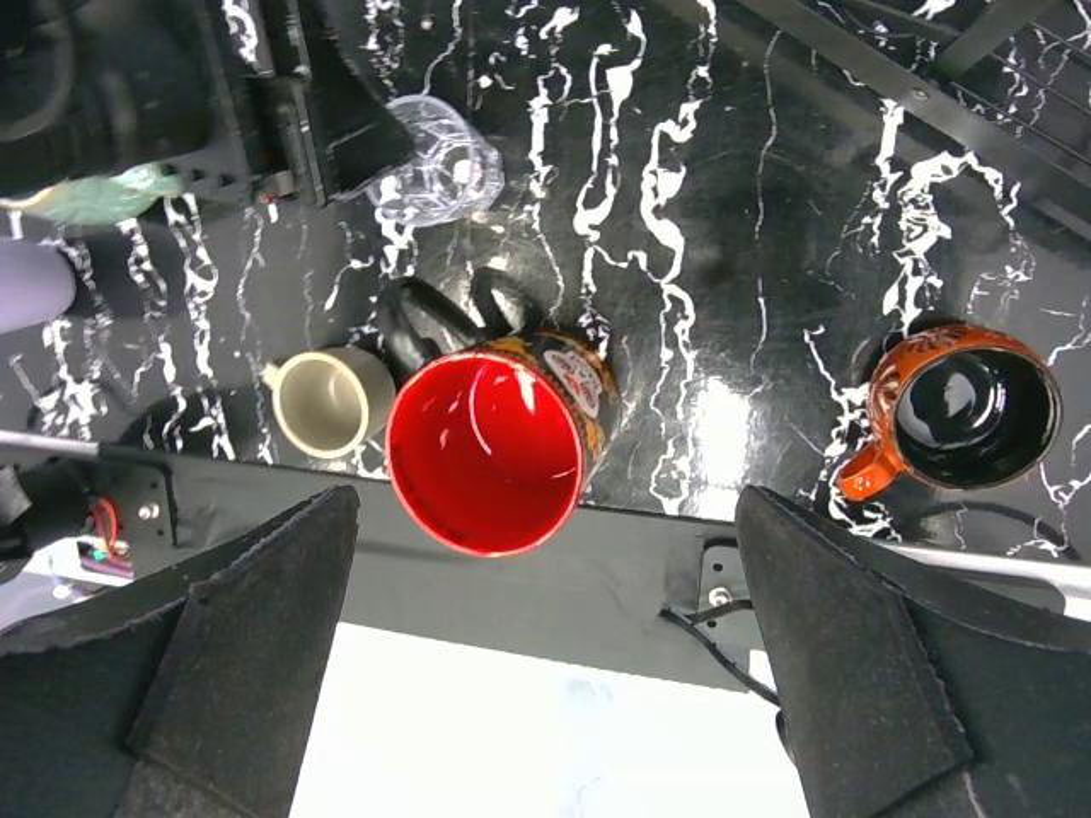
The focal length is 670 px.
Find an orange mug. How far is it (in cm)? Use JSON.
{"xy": [964, 404], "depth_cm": 35.8}
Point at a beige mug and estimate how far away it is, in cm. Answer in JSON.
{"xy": [334, 392], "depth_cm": 45.7}
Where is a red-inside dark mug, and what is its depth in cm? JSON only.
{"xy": [502, 425], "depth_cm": 40.4}
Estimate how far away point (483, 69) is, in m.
0.389
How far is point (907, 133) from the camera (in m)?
0.342
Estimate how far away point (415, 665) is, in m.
0.504
